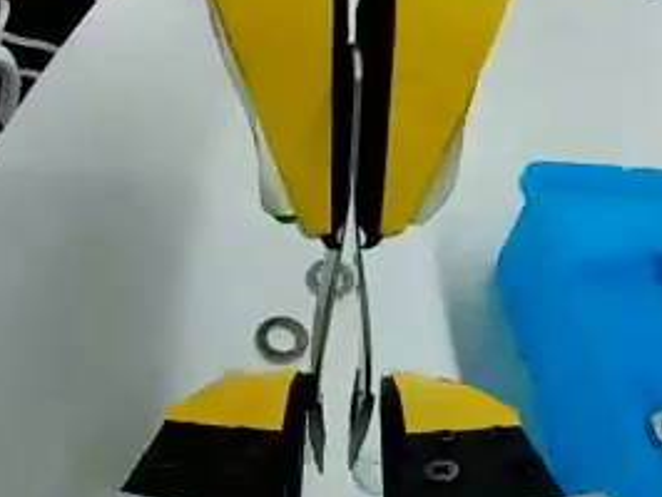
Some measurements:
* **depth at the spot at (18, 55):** 632 millimeters
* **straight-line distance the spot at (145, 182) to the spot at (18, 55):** 593 millimeters
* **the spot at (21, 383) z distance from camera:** 160 millimeters
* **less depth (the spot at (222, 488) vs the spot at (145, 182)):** the spot at (222, 488)
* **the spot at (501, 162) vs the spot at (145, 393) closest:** the spot at (145, 393)
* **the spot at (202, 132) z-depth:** 261 millimeters
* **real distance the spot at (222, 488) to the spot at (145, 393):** 110 millimeters
